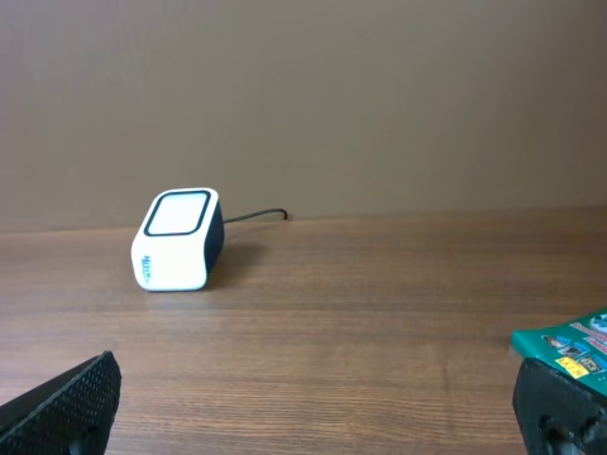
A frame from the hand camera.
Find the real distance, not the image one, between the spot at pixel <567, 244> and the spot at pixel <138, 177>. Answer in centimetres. roughly 61.9 centimetres
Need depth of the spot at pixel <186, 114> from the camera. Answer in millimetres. roughly 602 millimetres
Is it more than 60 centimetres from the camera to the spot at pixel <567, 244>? no
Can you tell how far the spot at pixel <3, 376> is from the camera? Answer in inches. roughly 15.5 inches
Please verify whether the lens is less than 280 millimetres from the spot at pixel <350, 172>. no
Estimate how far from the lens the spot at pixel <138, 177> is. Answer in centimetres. roughly 65.7 centimetres
